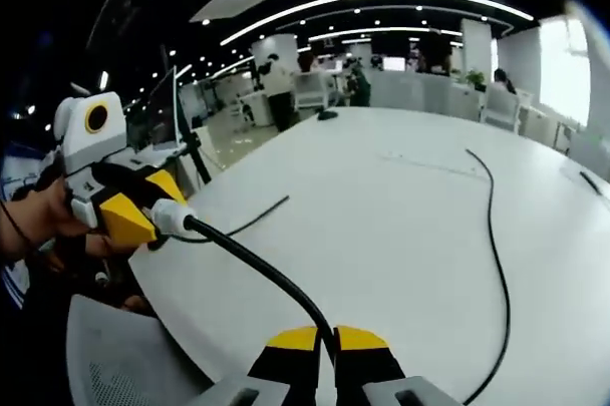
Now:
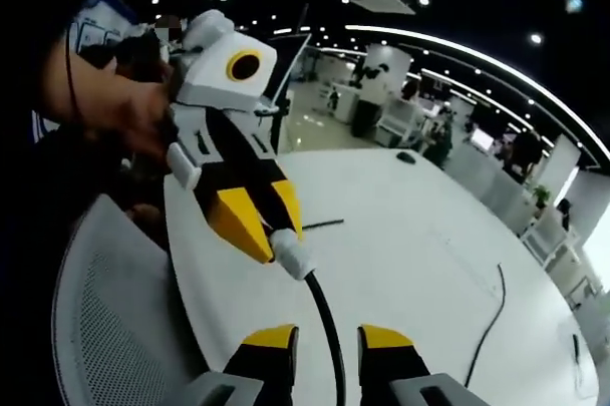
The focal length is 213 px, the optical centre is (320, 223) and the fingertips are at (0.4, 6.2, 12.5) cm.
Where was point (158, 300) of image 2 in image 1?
[163, 360]
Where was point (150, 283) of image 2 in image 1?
[151, 350]
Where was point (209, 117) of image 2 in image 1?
[93, 170]
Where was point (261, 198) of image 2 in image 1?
[135, 192]
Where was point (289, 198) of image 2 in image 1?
[165, 181]
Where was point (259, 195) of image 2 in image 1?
[133, 191]
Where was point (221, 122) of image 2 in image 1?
[101, 167]
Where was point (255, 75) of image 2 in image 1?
[108, 118]
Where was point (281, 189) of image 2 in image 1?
[155, 179]
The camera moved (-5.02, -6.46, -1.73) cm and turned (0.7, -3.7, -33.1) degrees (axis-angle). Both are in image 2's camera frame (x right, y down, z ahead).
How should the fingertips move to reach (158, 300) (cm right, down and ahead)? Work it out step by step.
In image 1: (163, 360)
Lens distortion: too large to triangulate
Estimated depth ≈ 22.1 cm
Right of the camera ≈ -22.9 cm
Down from the camera ≈ 10.8 cm
From the fingertips = (right, down, depth) - fingertips = (-22.9, 10.8, 22.1) - (0.4, 6.2, 12.5) = (-23.3, 4.6, 9.6) cm
If I closed now, would that point be between the fingertips? no
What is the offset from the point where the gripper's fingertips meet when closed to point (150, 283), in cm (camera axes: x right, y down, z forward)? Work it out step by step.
In image 1: (151, 350)
Lens distortion: too large to triangulate
Estimated depth ≈ 22.3 cm
Right of the camera ≈ -24.1 cm
Down from the camera ≈ 8.5 cm
From the fingertips = (right, down, depth) - fingertips = (-24.1, 8.5, 22.3) - (0.4, 6.2, 12.5) = (-24.5, 2.3, 9.8) cm
If I closed now, would that point be between the fingertips? no
